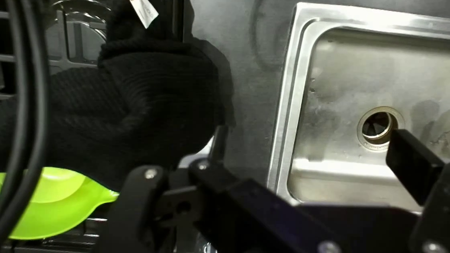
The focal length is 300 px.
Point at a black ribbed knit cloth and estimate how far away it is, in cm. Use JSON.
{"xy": [136, 109], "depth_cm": 31.7}
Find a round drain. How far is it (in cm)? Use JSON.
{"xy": [381, 120], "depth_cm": 73.4}
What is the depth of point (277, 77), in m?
0.536
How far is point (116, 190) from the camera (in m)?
0.363
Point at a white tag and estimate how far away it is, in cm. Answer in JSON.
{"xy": [146, 13], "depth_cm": 38.3}
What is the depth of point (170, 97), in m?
0.361
